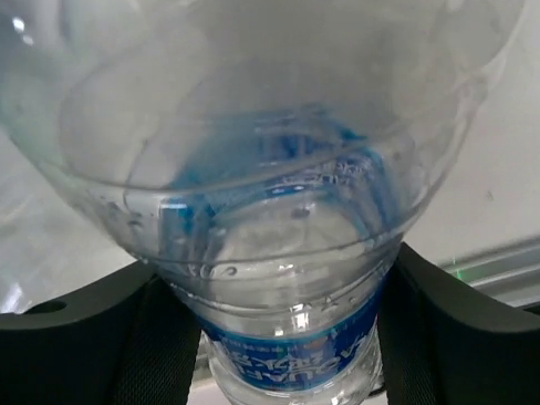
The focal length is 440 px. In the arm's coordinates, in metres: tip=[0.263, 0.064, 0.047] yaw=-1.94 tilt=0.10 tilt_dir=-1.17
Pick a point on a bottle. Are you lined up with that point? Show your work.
Bottle: pixel (248, 87)
Where the gripper would land: (292, 226)
Offset right in the image ≈ -0.013 m
Offset up in the image ≈ 0.034 m
Image right, in the arm's axes = (cos(yaw), sin(yaw)) = (cos(-1.94), sin(-1.94)) = (-0.361, -0.933)
Image up, in the arm's axes = (-sin(yaw), cos(yaw)) = (0.933, -0.361)
Move = offset right × image right + offset up × image up = -0.013 × (-0.361, -0.933) + 0.034 × (0.933, -0.361) = (0.036, 0.000) m
Goal = tip + move = (0.263, 0.064) + (0.036, 0.000) = (0.299, 0.064) m
Distance to move = √(0.036² + 0.000²) = 0.036 m
Lined up (within 0.02 m)? 0.036 ≥ 0.02, so no
